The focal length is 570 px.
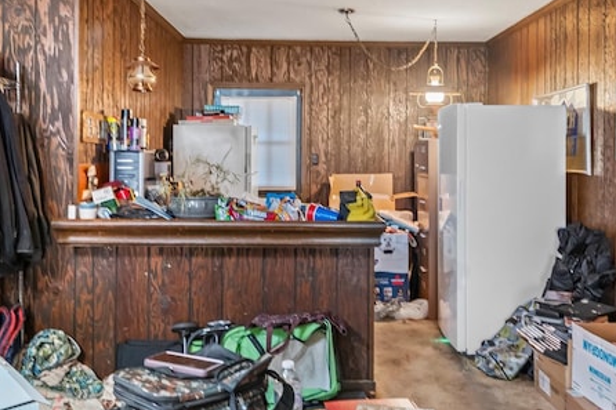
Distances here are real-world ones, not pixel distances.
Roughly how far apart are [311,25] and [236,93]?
124 cm

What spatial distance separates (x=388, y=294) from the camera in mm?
5192

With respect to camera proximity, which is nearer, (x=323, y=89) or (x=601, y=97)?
(x=601, y=97)

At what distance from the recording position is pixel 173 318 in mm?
3250

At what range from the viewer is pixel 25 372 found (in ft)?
9.97

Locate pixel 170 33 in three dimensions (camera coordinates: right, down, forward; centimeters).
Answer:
(-131, -163, 537)

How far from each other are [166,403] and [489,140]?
2.92 m

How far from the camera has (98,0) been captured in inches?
139

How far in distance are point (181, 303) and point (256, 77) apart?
329 cm

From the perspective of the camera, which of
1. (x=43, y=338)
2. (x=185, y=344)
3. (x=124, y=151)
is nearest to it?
(x=185, y=344)

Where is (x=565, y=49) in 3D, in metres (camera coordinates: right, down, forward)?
(1.92, -1.16, 4.16)

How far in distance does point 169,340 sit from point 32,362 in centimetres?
70

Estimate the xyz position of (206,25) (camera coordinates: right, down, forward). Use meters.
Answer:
(-0.94, -1.67, 5.24)

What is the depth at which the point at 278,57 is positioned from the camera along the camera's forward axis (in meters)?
5.92

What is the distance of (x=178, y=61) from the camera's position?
5755 mm

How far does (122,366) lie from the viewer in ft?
10.6

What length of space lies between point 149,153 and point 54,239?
101cm

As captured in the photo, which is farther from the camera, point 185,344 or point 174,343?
point 174,343

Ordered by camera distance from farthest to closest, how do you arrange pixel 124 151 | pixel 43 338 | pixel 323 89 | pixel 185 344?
1. pixel 323 89
2. pixel 124 151
3. pixel 43 338
4. pixel 185 344

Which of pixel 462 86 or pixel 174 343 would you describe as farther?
pixel 462 86

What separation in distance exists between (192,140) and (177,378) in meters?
3.29

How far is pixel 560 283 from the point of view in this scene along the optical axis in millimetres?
3738

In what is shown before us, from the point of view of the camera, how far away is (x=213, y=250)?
126 inches
